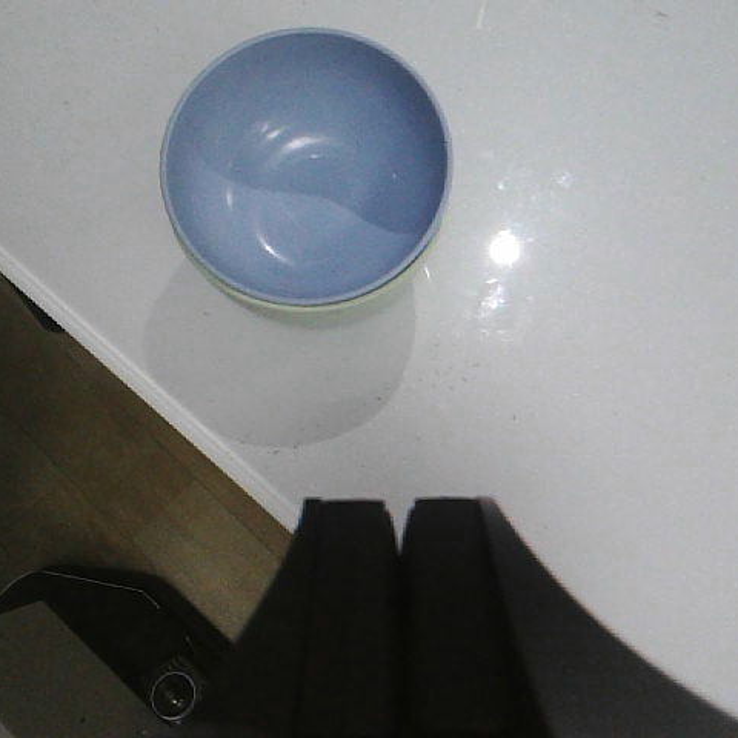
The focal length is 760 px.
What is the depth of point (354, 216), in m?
0.402
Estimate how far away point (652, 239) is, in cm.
42.8
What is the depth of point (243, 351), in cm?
39.4
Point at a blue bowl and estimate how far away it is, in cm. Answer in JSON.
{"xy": [306, 146], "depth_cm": 40.6}
